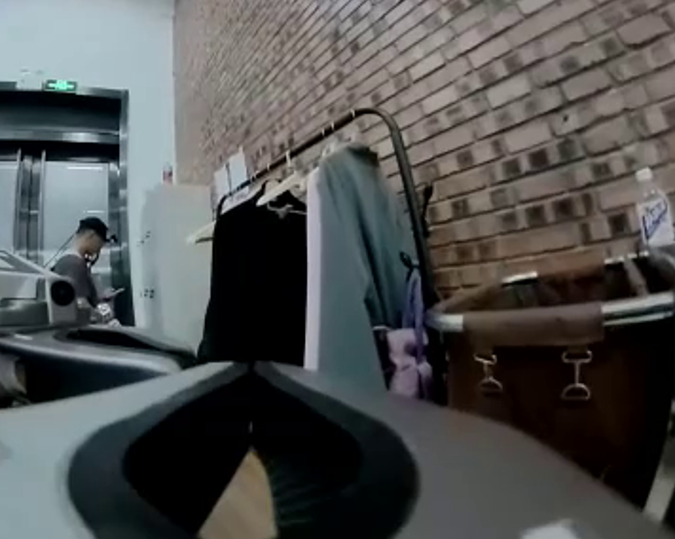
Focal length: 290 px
the spot at pixel (347, 57) camera range: 92.1 centimeters
nearer item, the spot at pixel (397, 74) vs the spot at pixel (457, 369): the spot at pixel (457, 369)
nearest pick (the spot at pixel (450, 374), the spot at pixel (306, 50)): the spot at pixel (450, 374)
